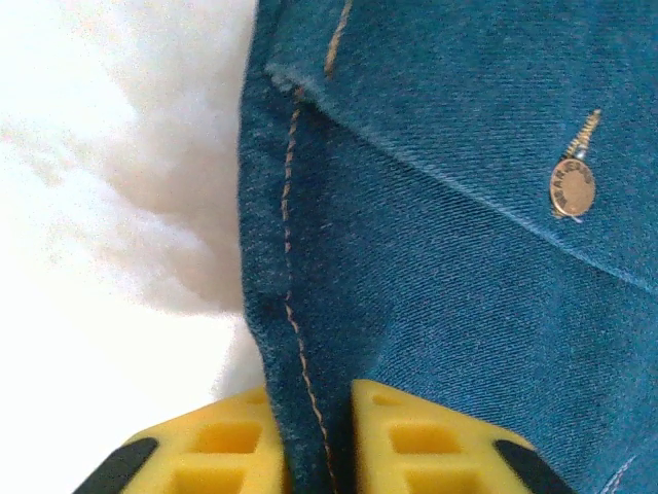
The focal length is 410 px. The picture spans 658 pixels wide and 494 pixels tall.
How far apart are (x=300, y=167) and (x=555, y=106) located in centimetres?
7.5

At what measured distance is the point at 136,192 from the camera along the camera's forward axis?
0.316 feet

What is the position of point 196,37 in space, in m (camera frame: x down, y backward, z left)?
(-0.048, -0.090, 0.028)

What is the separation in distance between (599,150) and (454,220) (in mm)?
53

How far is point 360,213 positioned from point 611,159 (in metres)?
0.08

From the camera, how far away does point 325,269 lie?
0.327 ft

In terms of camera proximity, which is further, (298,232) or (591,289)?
(591,289)

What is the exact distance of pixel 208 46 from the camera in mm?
91

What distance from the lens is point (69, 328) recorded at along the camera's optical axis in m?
0.10

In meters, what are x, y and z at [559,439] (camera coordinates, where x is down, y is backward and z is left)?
(0.065, -0.137, -0.081)

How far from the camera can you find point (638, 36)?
116 millimetres

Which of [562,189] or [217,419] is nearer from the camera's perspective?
[217,419]

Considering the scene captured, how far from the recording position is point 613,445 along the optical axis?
0.15 meters

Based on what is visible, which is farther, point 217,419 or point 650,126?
point 650,126

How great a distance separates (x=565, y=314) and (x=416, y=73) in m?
0.09

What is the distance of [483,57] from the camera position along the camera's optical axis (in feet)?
0.34

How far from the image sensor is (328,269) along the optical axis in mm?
100

